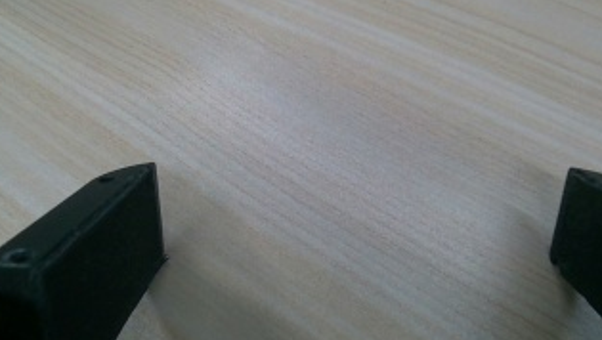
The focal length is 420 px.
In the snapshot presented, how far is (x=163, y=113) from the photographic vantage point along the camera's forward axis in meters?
0.117

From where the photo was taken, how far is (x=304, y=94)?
0.118 meters

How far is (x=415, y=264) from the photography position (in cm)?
9.8

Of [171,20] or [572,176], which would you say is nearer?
[572,176]

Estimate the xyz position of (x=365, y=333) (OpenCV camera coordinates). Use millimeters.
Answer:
(14, 36, 92)

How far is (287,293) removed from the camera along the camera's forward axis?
96 mm

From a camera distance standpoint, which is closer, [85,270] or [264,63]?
[85,270]

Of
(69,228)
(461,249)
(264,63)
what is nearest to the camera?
(69,228)

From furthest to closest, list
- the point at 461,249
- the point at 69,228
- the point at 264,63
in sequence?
the point at 264,63 > the point at 461,249 > the point at 69,228

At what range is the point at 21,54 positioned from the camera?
0.127 metres

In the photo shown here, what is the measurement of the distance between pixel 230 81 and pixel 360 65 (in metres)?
0.039

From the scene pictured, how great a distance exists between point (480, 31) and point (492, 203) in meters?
0.057

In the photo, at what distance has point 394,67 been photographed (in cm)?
12.1

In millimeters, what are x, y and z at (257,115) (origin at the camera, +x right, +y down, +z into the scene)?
(-12, -15, 116)

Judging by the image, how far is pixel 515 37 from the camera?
0.124m

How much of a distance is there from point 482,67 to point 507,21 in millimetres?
21

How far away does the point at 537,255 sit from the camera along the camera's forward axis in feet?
0.320

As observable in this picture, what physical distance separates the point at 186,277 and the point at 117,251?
1.18 inches

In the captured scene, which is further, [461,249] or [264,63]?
[264,63]

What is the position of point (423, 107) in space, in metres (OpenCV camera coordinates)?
(0.035, -0.018, 0.115)

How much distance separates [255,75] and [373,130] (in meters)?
0.039

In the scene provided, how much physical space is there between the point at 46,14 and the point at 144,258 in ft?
0.331

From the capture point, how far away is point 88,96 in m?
0.120
